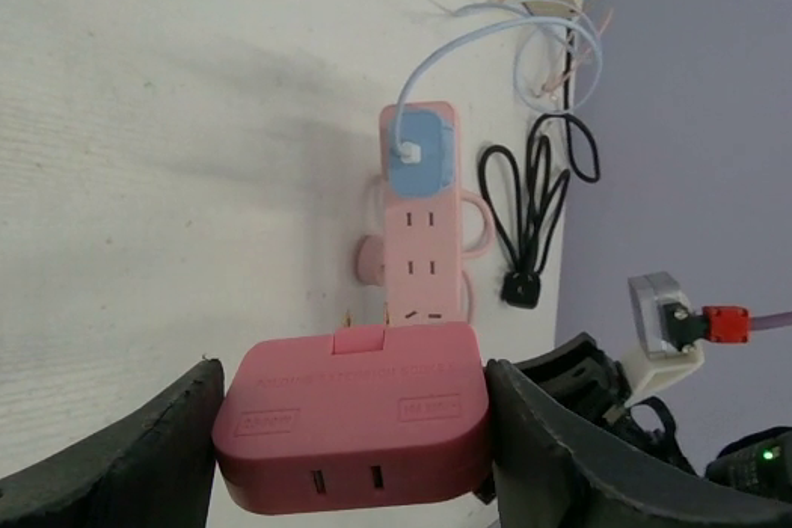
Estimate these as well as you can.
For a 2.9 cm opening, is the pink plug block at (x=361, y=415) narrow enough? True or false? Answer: false
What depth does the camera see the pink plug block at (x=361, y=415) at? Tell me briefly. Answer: Estimated at 12.5 cm.
